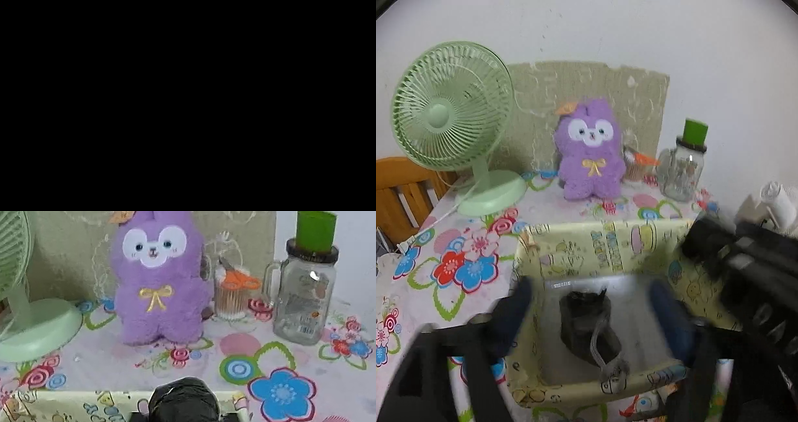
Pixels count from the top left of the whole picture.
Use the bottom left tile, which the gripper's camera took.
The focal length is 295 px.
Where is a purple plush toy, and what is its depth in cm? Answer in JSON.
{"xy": [159, 268], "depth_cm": 38.7}
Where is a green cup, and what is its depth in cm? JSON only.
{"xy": [316, 230], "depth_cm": 31.8}
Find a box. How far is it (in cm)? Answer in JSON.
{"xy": [71, 417], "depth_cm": 23.0}
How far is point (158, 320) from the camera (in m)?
0.402
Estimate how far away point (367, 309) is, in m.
0.514
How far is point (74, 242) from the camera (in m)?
0.483
